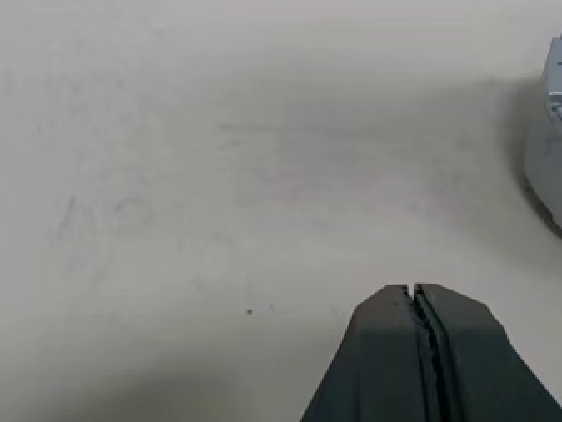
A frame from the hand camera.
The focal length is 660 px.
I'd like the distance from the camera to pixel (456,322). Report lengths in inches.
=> 3.0 inches.
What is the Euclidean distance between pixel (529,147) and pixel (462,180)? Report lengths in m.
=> 0.020 metres.
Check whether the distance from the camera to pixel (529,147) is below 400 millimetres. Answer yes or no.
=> Yes.
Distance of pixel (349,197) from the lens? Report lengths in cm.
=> 16.7 centimetres.
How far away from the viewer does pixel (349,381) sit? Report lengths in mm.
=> 71 millimetres.
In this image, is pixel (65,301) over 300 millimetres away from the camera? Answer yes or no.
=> No.
